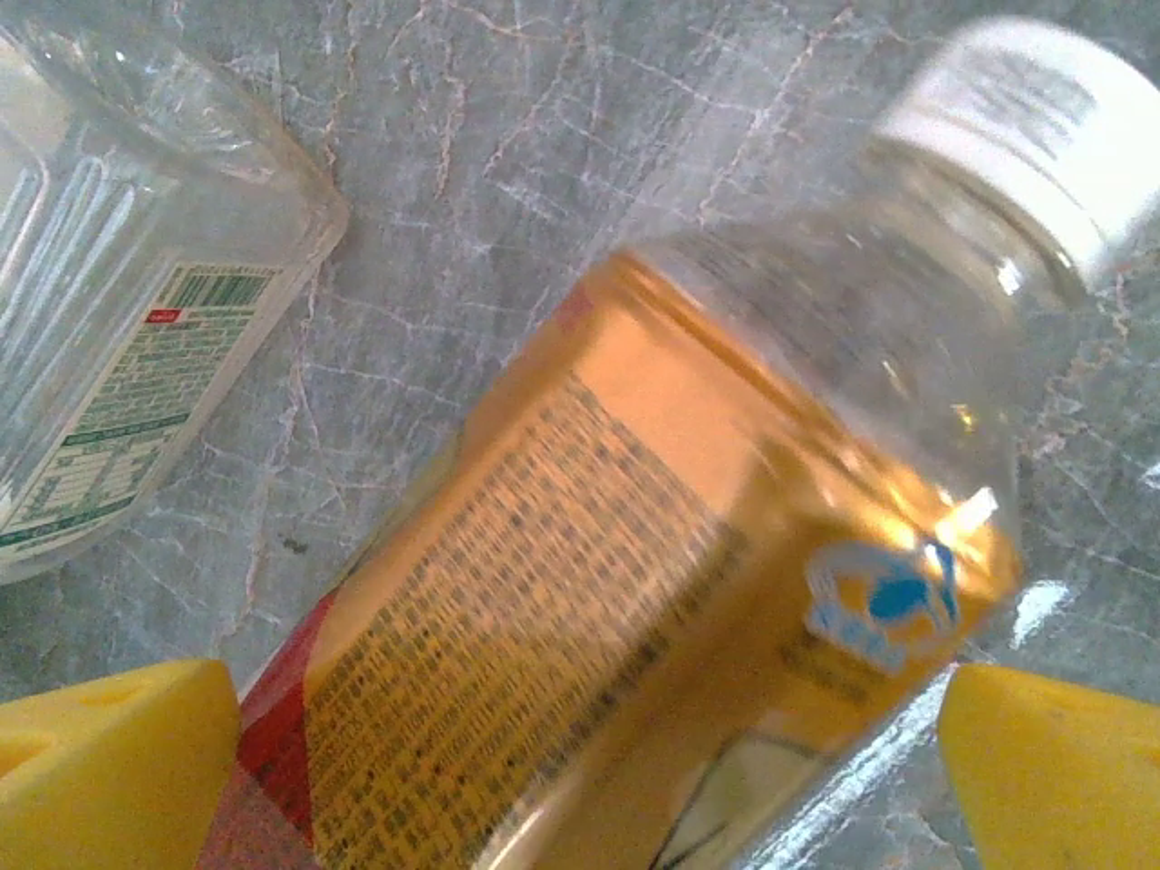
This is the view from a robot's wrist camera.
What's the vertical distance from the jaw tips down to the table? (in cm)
4.7 centimetres.
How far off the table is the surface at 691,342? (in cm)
6.2 centimetres.
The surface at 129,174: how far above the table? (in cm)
5.0 centimetres.
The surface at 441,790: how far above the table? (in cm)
6.9 centimetres.
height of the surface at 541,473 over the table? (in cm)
6.4 centimetres.
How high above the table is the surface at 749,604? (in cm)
6.5 centimetres.
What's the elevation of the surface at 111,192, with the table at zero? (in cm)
5.1 centimetres.
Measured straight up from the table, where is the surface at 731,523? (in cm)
6.5 centimetres.
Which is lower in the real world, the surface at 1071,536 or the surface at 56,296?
The surface at 1071,536.
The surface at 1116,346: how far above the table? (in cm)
0.0 centimetres.
